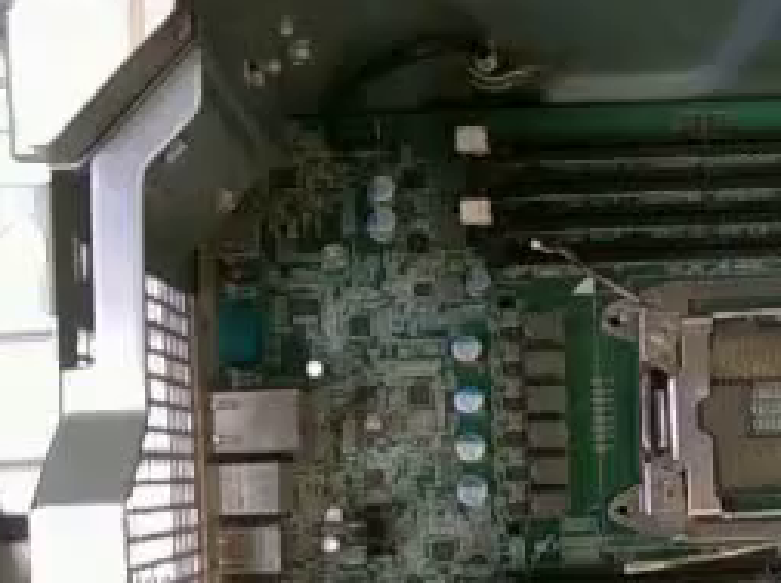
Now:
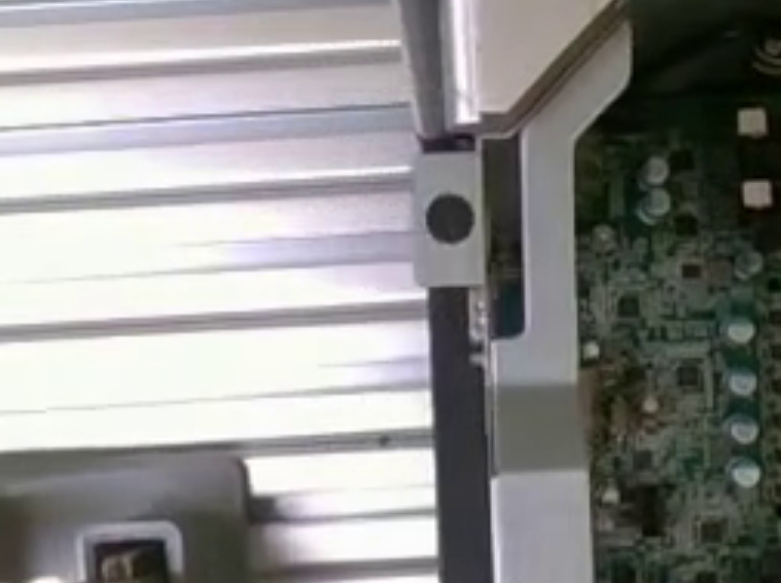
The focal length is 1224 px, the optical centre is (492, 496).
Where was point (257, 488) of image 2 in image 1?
[7, 507]
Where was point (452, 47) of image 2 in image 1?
[10, 78]
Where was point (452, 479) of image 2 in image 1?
hidden
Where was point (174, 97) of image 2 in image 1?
out of view
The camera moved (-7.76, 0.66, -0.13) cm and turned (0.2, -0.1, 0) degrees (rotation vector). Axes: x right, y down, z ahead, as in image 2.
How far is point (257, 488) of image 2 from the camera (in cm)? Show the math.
Same point in image 1: (7, 507)
Lens distortion: small
Without the rotation = (7, 507) rotated by (-0.2, 0.1, 0) degrees = (9, 511)
Shift in x = 9 - 257 = -248 px
Pixels from centre = 9 - 492 = -483 px
Depth = (focal length * move right - pixels from centre * move ahead) / shift = (1224 * (-7.76) - (-483) * (-0.13)) / (-248) = (-9498.24 - 62.79) / (-248) = -9561.03 / (-248) = 38.6 cm
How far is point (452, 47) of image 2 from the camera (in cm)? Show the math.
Same point in image 1: (10, 78)
Lens distortion: small
Without the rotation = (10, 78) rotated by (-0.2, 0.1, 0) degrees = (13, 83)
Shift in x = 13 - 452 = -439 px
Pixels from centre = 13 - 492 = -479 px
Depth = (focal length * move right - pixels from centre * move ahead) / shift = (1224 * (-7.76) - (-479) * (-0.13)) / (-439) = (-9498.24 - 62.27) / (-439) = -9560.51 / (-439) = 21.8 cm
